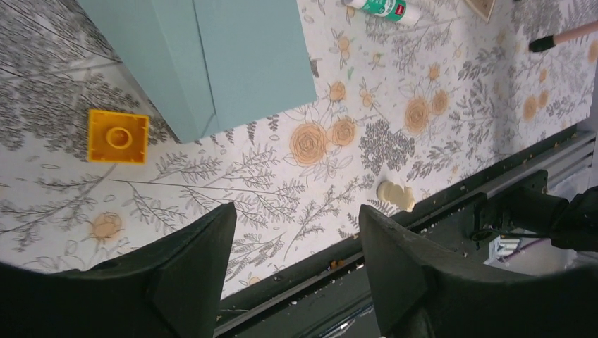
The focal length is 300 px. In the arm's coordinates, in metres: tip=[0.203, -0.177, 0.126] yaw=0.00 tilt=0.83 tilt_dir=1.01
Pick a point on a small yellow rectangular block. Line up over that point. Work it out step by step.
Small yellow rectangular block: at (119, 129)
Spot straight below the gripper: (225, 170)
Error right in the image ≈ -0.072 m
Error up in the image ≈ 0.037 m
Image right, in the arm's axes = (cos(yaw), sin(yaw)) = (cos(0.00), sin(0.00)) = (1.000, 0.000)
Image up, in the arm's axes = (-sin(yaw), cos(yaw)) = (0.000, 1.000)
Move = error right · image right + error up · image up = -0.072 · (1.000, 0.000) + 0.037 · (0.000, 1.000) = (-0.072, 0.037) m
Goal = tip + move = (0.203, -0.177) + (-0.072, 0.037) = (0.131, -0.140) m
Distance to move = √((-0.072)² + 0.037²) = 0.081 m
Lined up before the move (within 0.02 m)? 0.081 ≥ 0.02, so no
